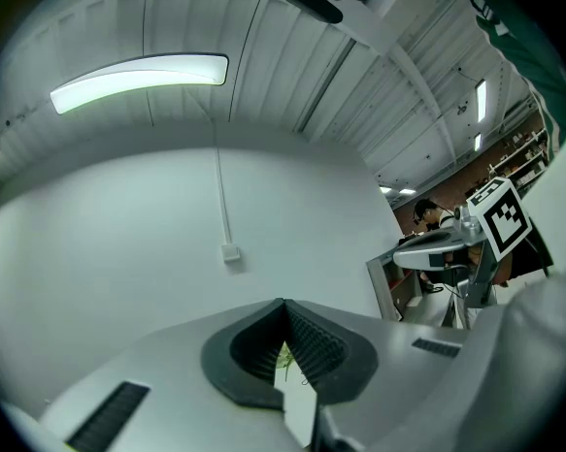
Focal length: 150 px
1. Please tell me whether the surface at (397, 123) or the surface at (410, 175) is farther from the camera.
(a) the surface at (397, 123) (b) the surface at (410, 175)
(b) the surface at (410, 175)
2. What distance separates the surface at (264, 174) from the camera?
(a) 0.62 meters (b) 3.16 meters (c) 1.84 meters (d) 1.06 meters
(d) 1.06 meters
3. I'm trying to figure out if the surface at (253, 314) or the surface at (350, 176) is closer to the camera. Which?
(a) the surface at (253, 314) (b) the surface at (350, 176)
(a) the surface at (253, 314)
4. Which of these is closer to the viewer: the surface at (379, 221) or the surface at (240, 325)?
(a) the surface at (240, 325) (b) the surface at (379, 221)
(a) the surface at (240, 325)
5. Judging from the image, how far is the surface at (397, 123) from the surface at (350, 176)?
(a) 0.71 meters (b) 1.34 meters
(b) 1.34 meters
